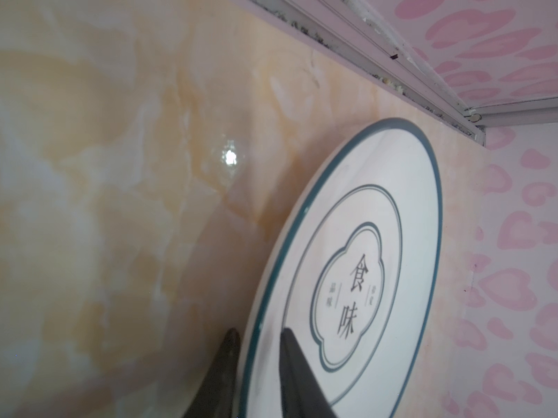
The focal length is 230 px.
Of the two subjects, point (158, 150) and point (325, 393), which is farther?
point (325, 393)

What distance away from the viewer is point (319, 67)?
11.1 cm

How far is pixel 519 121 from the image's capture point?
0.46 meters

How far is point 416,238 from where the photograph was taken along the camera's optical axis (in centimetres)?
18.7

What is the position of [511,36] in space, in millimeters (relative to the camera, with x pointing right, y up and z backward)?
(221, 155, -244)

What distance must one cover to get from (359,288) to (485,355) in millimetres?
581

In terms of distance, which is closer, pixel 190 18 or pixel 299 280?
pixel 190 18

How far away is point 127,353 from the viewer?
0.215 feet

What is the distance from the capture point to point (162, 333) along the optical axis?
0.07m

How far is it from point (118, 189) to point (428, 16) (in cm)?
26.5

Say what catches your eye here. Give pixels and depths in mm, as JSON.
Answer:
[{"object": "white dark-rimmed round plate", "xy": [348, 271], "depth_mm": 136}]

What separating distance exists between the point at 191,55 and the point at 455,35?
0.27m

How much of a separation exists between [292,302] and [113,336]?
2.62 inches

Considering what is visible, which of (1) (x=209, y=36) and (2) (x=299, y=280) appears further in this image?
(2) (x=299, y=280)

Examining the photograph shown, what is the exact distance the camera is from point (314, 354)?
0.12 metres

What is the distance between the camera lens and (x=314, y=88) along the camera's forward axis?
11.0cm

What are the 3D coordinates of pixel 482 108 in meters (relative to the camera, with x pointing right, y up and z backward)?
(0.350, 0.162, -0.437)

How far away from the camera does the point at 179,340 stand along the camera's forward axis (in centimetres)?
7.7
